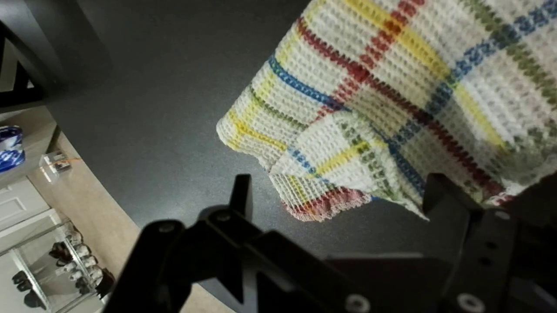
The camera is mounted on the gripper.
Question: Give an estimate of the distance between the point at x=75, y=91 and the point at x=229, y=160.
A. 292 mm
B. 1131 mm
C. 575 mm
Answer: A

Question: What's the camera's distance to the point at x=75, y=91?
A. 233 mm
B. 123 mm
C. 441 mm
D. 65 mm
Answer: C

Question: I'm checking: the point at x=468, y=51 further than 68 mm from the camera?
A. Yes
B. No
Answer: A

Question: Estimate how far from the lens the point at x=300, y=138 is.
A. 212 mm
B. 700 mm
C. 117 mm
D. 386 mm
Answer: A

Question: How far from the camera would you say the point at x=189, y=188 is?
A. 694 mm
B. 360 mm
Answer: B

